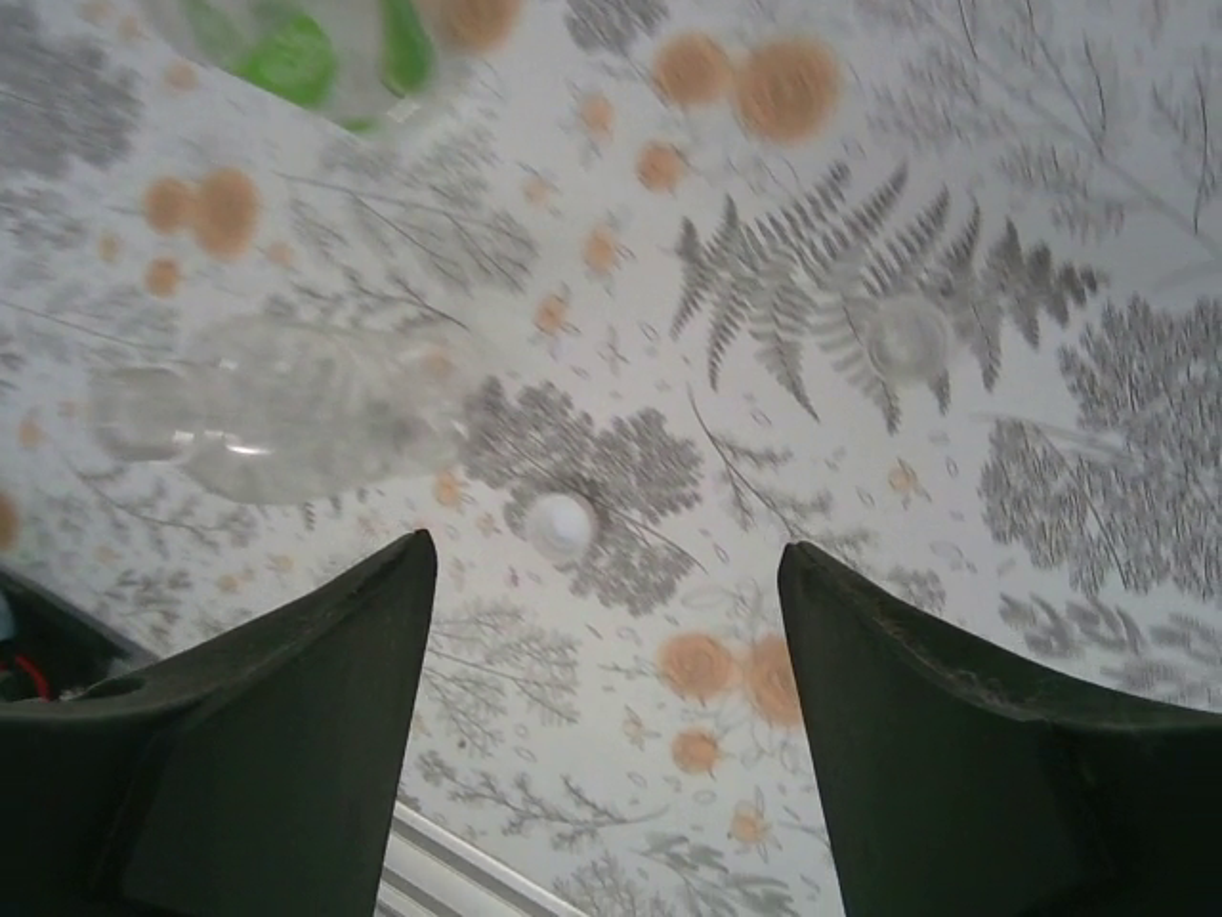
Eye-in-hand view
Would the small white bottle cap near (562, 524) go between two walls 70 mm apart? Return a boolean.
True
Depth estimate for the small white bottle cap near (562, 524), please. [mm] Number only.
321
